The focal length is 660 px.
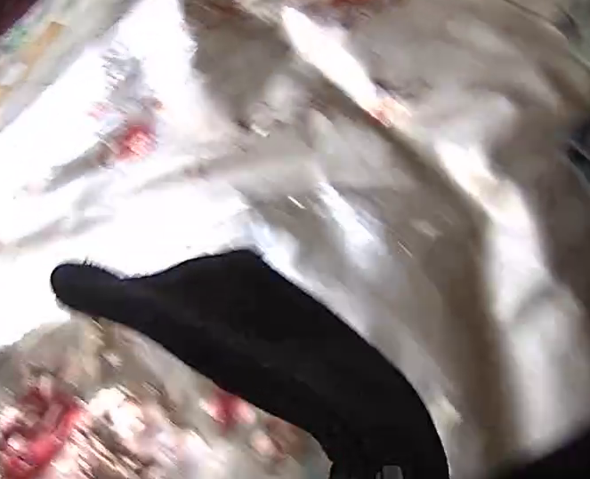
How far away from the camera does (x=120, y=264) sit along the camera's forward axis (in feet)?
1.637

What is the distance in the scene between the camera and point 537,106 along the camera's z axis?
38.1 centimetres

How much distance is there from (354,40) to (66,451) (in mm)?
379

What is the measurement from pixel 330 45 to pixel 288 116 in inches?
3.03

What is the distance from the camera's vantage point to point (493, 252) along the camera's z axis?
34.4 cm

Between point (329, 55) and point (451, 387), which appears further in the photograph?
point (329, 55)

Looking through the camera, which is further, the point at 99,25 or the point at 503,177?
the point at 99,25

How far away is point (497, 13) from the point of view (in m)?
0.450

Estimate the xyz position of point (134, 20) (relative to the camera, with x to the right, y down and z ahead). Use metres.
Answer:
(-0.196, -0.267, 0.756)

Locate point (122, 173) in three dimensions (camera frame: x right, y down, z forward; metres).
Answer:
(-0.156, -0.061, 0.582)

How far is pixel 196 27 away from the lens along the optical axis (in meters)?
0.661

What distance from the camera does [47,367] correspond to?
0.476 metres

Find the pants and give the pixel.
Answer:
(262, 349)

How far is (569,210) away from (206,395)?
0.230 meters

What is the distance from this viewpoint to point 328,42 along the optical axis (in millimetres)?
540

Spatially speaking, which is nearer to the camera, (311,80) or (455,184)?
(455,184)

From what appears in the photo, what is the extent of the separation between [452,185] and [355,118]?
11.3 centimetres

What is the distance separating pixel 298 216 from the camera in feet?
1.422
